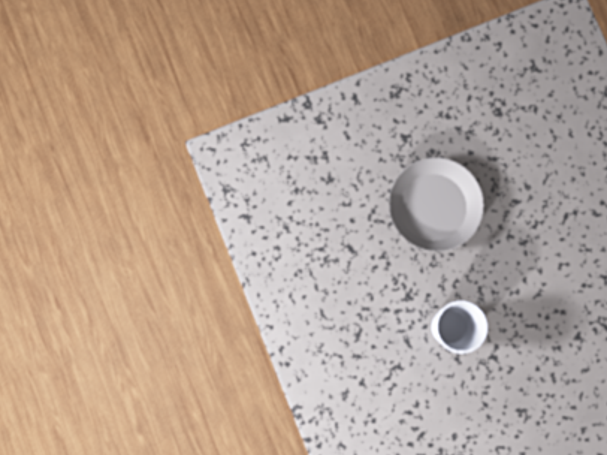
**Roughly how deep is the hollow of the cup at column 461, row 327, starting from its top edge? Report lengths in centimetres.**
Roughly 8.2 cm

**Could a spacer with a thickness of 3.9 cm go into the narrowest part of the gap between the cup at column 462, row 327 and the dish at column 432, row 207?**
Yes

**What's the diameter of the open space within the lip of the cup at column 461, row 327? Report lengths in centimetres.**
Roughly 6.6 cm

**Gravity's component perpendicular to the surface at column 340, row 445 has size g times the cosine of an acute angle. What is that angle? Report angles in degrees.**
Roughly 0 deg

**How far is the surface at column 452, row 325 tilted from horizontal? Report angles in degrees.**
Roughly 0 deg

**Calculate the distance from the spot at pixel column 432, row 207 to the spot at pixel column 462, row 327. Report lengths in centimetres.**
Roughly 18.5 cm

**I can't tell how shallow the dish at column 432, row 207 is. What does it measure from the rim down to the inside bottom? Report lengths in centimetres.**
Roughly 2.4 cm

